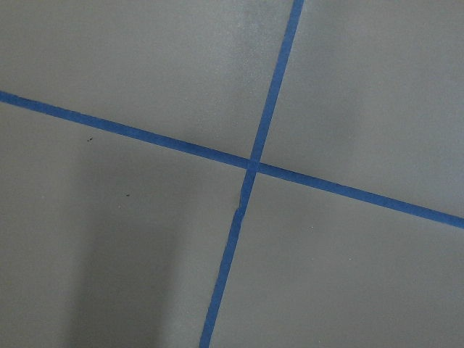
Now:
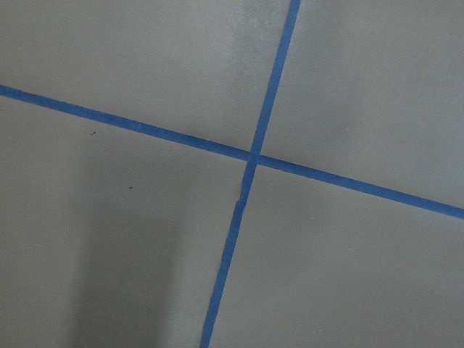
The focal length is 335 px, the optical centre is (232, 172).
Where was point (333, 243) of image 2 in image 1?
[333, 253]
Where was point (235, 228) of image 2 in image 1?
[234, 237]
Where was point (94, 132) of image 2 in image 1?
[91, 138]
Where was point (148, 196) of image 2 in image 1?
[146, 204]
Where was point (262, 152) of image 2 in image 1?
[261, 160]
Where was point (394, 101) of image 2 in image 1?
[396, 108]
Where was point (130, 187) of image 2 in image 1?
[128, 194]
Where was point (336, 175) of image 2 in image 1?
[337, 183]
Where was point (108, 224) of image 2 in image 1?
[104, 232]
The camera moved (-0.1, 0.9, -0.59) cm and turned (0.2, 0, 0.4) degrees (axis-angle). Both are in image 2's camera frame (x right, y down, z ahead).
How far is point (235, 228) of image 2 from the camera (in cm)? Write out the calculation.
Same point in image 1: (234, 237)
Lens distortion: small
Corrected for the turn = (234, 237) rotated by (-0.2, 0, -0.4) degrees = (234, 238)
Shift in y = 238 - 228 = 10 px
Pixels from centre = 238 - 172 = 66 px
Depth = (focal length · move down - pixels from centre · move ahead) / shift = (335 · 0.9 - 66 · (-0.59)) / 10 = (301.5 - (-38.94)) / 10 = 340.44 / 10 = 34.0 cm
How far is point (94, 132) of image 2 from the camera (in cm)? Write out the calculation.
Same point in image 1: (91, 138)
Lens distortion: small
Corrected for the turn = (91, 138) rotated by (-0.2, 0, -0.4) degrees = (91, 140)
Shift in y = 140 - 132 = 8 px, too small to triangulate
Estimated depth ≈ 32.9 cm
